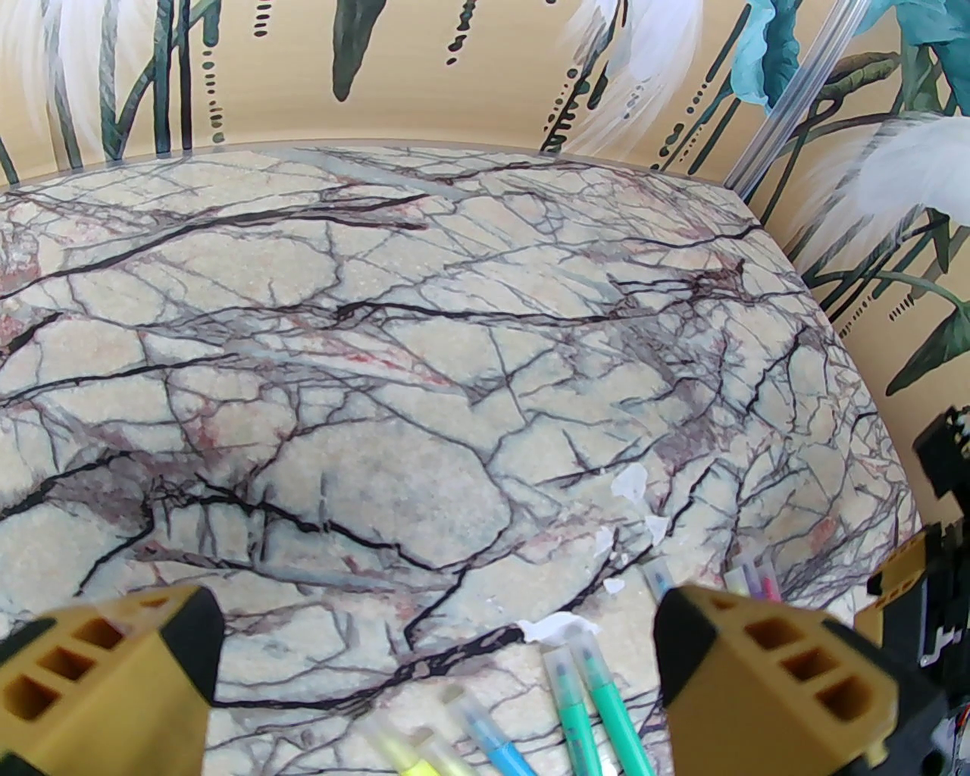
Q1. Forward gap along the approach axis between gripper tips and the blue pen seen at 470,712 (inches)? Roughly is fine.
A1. 2 inches

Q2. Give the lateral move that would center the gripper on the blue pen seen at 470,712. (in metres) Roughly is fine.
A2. 0.02 metres to the right

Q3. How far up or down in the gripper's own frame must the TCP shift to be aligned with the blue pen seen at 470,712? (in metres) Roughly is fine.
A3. 0.17 metres down

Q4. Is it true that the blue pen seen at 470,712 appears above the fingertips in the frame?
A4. no

